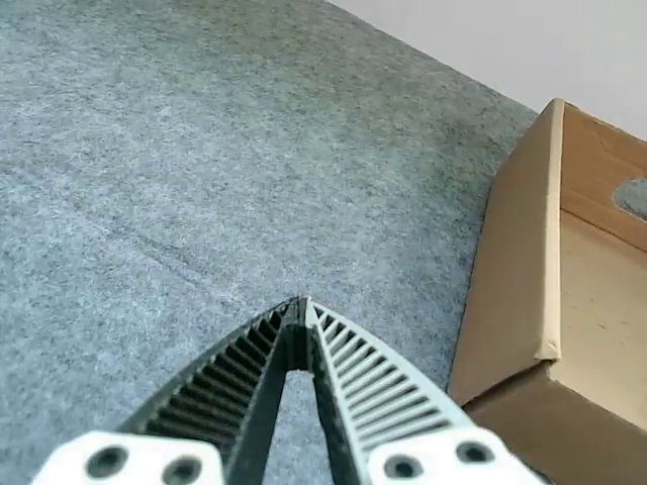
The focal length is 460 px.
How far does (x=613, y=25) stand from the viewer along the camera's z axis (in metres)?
0.335

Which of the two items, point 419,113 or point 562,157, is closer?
point 562,157

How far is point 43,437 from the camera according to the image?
15.2cm

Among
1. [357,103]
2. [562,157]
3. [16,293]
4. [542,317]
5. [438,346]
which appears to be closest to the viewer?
[542,317]

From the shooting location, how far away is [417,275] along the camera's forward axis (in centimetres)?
24.0

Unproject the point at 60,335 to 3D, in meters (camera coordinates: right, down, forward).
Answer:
(-0.099, 0.035, 0.173)

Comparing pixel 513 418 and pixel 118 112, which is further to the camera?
pixel 118 112

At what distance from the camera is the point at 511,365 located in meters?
0.161

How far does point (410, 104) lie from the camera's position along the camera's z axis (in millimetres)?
338

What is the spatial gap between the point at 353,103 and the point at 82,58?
17.0cm

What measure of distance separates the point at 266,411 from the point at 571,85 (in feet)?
1.266

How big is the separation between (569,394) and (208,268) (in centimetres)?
15.0

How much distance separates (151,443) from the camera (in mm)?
74

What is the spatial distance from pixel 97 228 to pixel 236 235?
6.1 cm

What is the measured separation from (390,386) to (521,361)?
83 millimetres

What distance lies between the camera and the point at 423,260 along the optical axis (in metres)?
0.247

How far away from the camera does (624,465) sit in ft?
0.532

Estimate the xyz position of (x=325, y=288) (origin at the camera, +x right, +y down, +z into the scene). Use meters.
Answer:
(0.001, 0.022, 0.219)

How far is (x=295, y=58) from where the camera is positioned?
1.086ft

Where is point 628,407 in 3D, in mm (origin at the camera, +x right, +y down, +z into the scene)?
(153, 83, 228)

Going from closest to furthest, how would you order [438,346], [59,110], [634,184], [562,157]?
[438,346]
[59,110]
[562,157]
[634,184]

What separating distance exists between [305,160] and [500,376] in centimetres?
16.1
